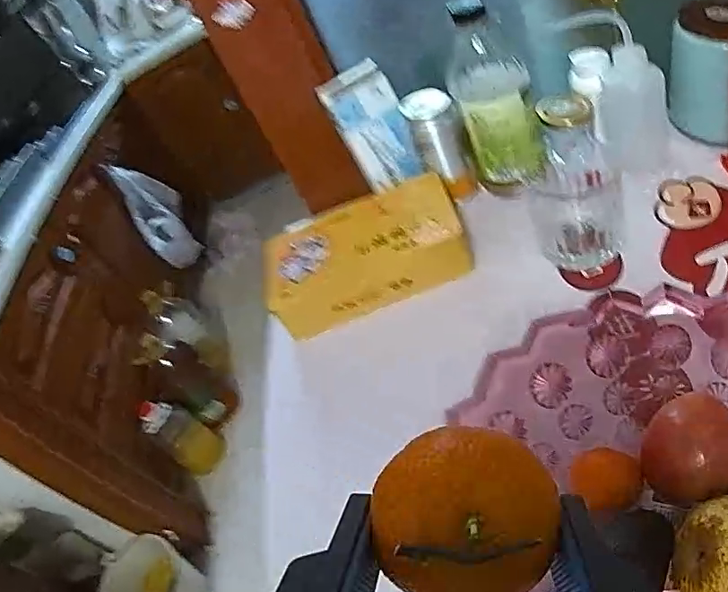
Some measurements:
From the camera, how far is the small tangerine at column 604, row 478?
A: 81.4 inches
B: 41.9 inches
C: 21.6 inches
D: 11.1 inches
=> D: 11.1 inches
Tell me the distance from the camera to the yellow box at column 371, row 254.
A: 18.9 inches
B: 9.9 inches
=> A: 18.9 inches
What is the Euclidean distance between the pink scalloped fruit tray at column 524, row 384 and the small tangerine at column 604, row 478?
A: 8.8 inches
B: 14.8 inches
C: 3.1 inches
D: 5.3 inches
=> C: 3.1 inches
